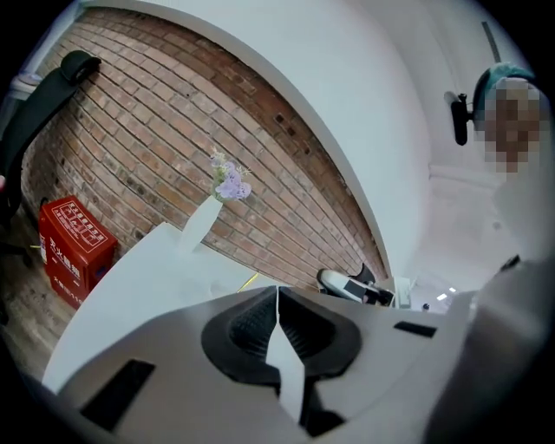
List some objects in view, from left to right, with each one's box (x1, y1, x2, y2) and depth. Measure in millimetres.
1. white vase: [179, 195, 223, 255]; 393 mm
2. purple flower: [215, 162, 251, 199]; 350 mm
3. white black device: [317, 264, 394, 306]; 175 mm
4. black chair: [349, 264, 375, 284]; 845 mm

